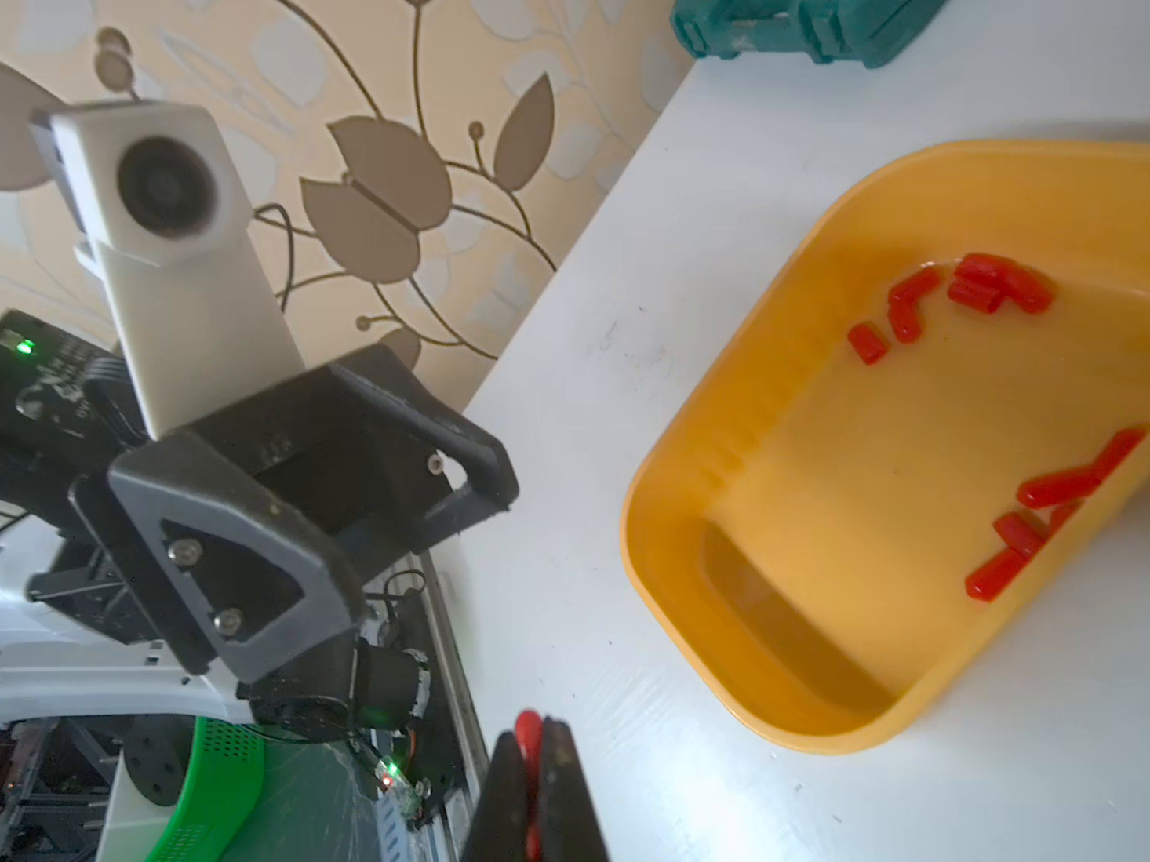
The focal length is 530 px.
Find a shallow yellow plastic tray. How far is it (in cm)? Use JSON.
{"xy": [822, 488], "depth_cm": 28.5}
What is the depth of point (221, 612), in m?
0.154
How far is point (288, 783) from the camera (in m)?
0.627
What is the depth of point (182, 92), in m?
0.464
